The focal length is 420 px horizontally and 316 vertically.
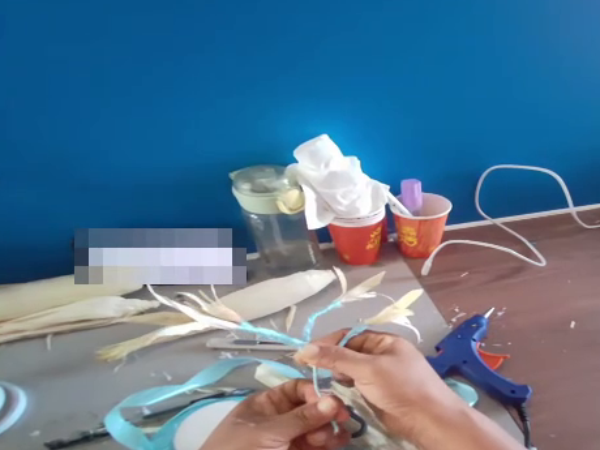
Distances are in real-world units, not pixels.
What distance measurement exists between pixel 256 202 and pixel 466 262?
0.857 feet

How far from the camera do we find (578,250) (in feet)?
1.640

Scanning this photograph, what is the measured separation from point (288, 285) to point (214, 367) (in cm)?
13.5

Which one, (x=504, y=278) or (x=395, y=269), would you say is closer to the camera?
(x=504, y=278)

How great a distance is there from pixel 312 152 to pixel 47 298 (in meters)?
0.342

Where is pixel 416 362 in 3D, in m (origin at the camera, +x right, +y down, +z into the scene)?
(0.072, 0.115, 0.246)

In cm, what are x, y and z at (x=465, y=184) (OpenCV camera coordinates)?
(23.0, -8.1, 59.1)

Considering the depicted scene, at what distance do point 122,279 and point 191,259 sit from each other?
0.076 metres

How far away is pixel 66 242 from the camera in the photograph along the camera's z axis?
0.532 meters

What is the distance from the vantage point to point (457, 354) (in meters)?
0.342

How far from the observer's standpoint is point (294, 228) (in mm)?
500

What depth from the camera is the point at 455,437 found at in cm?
20.6

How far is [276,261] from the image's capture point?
527 mm

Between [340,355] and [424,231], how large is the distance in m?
0.293

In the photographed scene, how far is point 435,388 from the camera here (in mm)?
227

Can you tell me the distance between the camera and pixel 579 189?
1.898ft

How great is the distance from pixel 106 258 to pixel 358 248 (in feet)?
0.904

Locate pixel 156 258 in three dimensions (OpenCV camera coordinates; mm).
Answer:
(-158, 56, 546)

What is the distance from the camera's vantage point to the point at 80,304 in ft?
1.661
